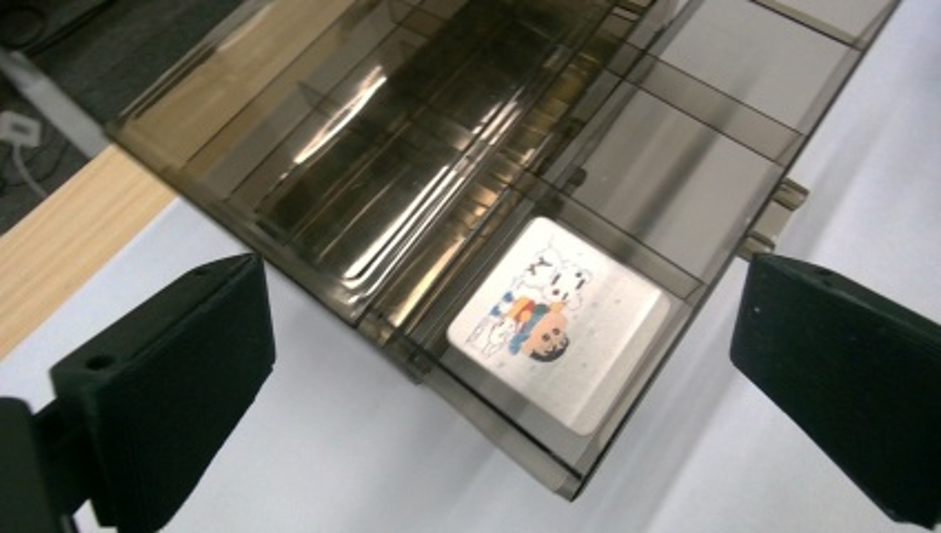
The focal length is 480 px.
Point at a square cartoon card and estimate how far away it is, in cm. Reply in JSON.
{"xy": [558, 325], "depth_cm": 16.0}
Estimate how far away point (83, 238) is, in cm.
29.3
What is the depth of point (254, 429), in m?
0.227
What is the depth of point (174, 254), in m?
0.267
